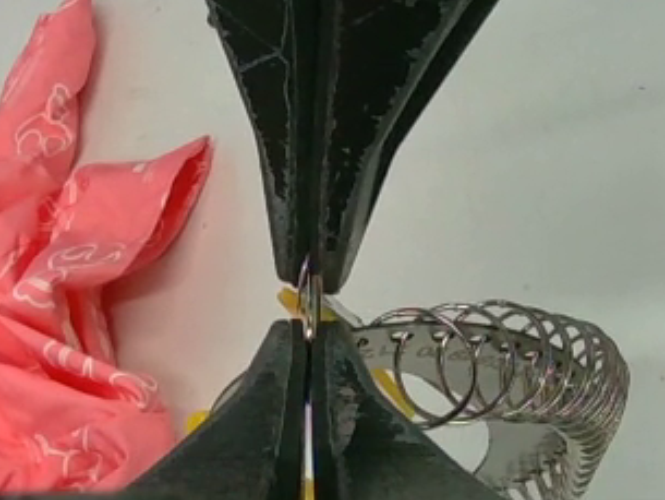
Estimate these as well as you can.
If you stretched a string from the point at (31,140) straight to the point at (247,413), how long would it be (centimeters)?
~52.4 centimeters
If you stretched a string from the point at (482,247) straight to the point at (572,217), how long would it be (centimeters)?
~4.3 centimeters
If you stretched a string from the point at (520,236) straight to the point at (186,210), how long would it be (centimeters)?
~20.9 centimeters
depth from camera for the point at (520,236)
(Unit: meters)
~0.390 meters
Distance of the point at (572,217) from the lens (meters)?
~0.381 meters
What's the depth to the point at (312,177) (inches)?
~5.2 inches
